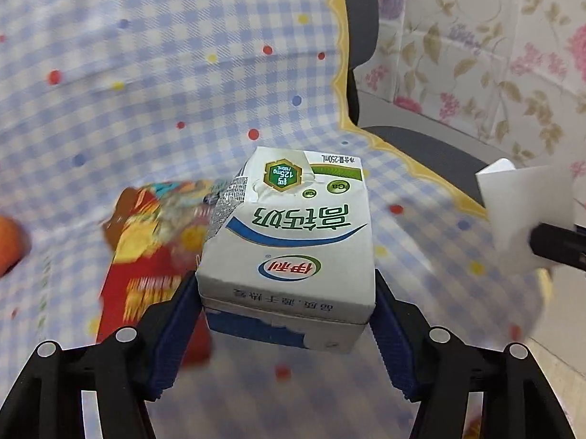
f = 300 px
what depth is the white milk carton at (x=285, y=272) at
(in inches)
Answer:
4.0 in
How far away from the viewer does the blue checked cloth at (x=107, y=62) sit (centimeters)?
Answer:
24.2 cm
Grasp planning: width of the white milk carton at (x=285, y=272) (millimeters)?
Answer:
65 mm
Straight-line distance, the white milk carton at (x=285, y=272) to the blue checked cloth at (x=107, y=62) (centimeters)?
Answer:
28.5 cm
